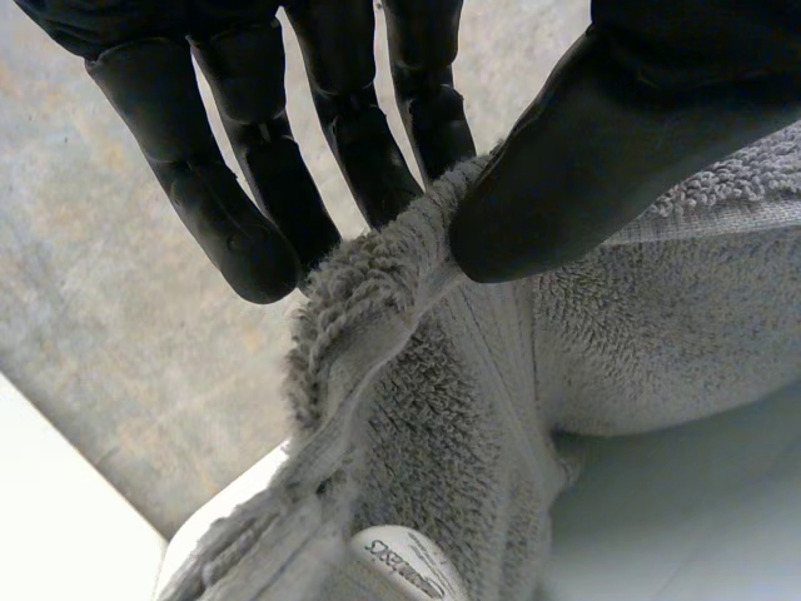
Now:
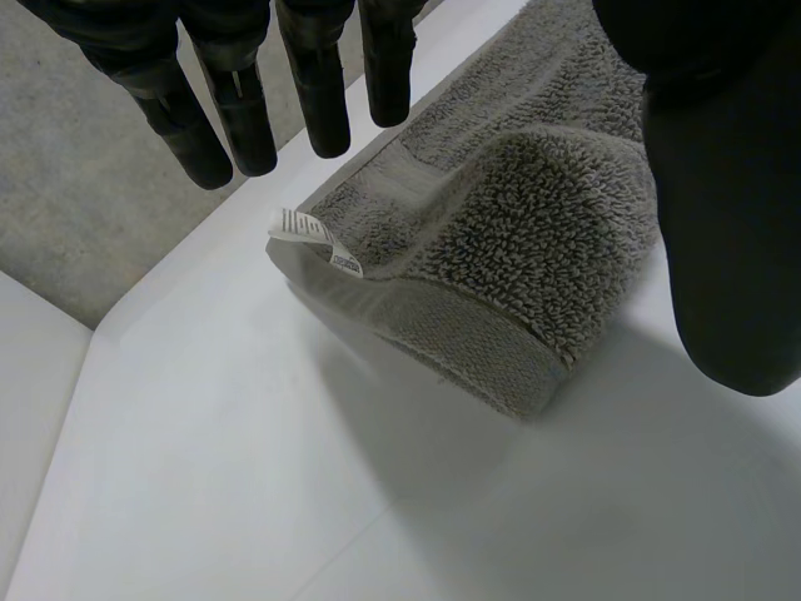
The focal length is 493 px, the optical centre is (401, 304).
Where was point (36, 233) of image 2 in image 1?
[144, 451]
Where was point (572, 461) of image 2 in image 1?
out of view
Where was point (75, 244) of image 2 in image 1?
[171, 461]
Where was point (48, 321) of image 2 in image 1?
[136, 532]
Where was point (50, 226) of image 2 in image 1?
[156, 445]
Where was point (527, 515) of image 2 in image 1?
out of view
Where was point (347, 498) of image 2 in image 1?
out of view
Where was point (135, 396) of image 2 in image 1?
out of view
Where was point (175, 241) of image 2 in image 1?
[252, 461]
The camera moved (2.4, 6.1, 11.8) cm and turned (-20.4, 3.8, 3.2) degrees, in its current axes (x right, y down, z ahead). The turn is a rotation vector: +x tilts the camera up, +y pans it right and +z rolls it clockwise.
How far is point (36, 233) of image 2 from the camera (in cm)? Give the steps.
Same point in image 1: (144, 451)
Lens distortion: small
With the camera's turn undone = (144, 451) rotated by (20.4, -3.8, -3.2) degrees = (118, 288)
Disparity in x = 118 - 36 = 82 px
Pixels from centre = 118 - 401 = -283 px
Depth = (focal length * move right - pixels from centre * move ahead) / disparity = (493 * 2.4 - (-283) * 11.8) / 82 = (1183.2 - (-3339.4)) / 82 = 4522.6 / 82 = 55.2 cm
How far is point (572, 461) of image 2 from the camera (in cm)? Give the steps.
Same point in image 1: out of view, so can't triangulate
Depth by eye ≈ 14.1 cm
